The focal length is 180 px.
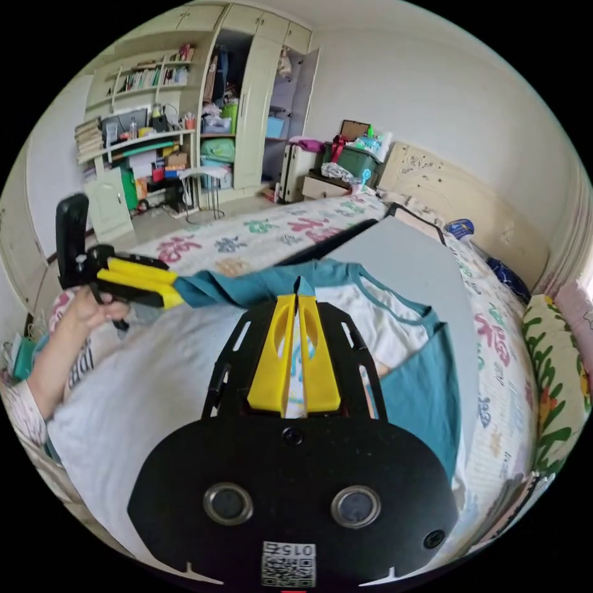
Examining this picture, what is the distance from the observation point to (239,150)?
77.75 inches

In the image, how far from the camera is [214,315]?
0.979ft

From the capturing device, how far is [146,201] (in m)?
1.864

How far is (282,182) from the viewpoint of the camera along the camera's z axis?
234.6 cm

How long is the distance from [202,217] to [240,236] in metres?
1.876

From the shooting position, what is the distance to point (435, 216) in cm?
143.9

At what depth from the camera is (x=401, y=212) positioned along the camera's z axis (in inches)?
52.95

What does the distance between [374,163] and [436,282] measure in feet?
6.425

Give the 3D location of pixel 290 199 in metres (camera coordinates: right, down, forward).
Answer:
(-0.077, -1.381, 2.331)

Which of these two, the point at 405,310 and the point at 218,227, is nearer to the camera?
the point at 405,310

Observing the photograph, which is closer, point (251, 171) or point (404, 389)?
point (404, 389)

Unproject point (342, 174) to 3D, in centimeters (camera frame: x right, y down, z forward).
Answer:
(49.9, -132.2, 165.4)

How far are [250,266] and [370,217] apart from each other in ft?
3.102

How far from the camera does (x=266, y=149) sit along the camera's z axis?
242.0cm

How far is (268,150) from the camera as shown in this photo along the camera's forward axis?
8.053 feet

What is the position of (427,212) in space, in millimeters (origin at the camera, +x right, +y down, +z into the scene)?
(1376, -884, 1466)

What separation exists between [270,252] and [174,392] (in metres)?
0.418

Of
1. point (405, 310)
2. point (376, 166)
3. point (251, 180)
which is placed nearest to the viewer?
point (405, 310)

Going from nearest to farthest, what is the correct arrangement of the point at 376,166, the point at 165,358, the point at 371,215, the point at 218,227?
the point at 165,358 → the point at 218,227 → the point at 371,215 → the point at 376,166

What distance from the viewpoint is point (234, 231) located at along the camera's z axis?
58.9cm

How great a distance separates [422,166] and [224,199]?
8.891 ft

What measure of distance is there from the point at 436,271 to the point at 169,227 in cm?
248.3

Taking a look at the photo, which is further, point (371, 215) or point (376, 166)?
point (376, 166)
